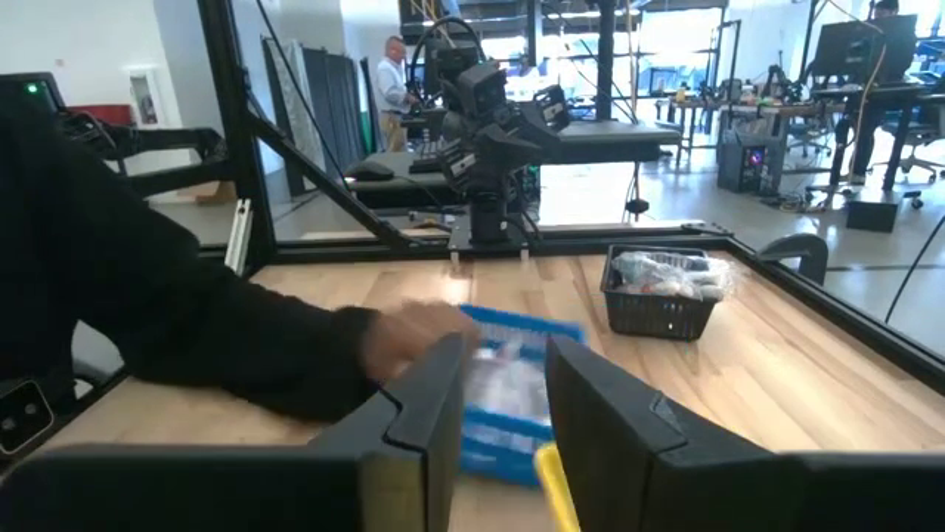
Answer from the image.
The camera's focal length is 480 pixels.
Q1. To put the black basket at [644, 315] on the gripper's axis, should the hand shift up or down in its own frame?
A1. down

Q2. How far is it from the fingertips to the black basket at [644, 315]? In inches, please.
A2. 16

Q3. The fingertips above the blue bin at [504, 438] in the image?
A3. yes

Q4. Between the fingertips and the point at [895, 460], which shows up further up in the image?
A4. the fingertips

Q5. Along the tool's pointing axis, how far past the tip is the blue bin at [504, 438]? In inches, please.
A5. 7

